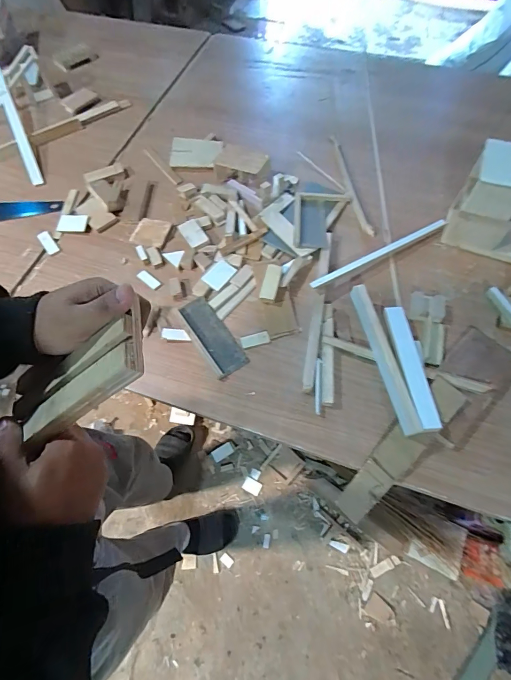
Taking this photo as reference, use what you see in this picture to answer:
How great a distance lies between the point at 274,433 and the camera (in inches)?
23.87

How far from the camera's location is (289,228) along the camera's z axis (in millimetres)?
788

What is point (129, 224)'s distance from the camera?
2.727 ft

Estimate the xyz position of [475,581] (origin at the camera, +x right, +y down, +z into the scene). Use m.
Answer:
(0.696, 0.768, 1.137)

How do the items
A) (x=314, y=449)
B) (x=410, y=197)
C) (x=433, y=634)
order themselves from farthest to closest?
(x=433, y=634) > (x=410, y=197) > (x=314, y=449)

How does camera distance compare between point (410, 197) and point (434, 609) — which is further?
point (434, 609)

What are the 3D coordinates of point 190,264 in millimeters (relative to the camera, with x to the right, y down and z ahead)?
(-140, -163, 771)

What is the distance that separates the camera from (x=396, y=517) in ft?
3.675

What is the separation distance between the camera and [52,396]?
31.5cm

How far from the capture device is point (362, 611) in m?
1.110

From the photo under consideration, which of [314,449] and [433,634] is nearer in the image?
[314,449]

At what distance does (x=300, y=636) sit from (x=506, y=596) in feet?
2.112

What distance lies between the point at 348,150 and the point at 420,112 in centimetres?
31.2

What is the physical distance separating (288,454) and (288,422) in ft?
2.365

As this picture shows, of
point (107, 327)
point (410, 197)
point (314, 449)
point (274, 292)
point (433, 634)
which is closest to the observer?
point (107, 327)

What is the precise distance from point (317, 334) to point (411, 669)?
109.0cm

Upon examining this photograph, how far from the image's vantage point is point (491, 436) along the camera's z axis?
602 millimetres

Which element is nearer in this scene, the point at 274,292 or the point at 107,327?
the point at 107,327

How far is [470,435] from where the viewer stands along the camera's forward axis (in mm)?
600

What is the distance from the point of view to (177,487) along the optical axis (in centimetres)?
127.0

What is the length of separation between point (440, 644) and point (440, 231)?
1.185 metres

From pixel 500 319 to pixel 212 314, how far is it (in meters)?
0.556

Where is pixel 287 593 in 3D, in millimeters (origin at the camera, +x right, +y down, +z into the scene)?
(100, 800, 1131)
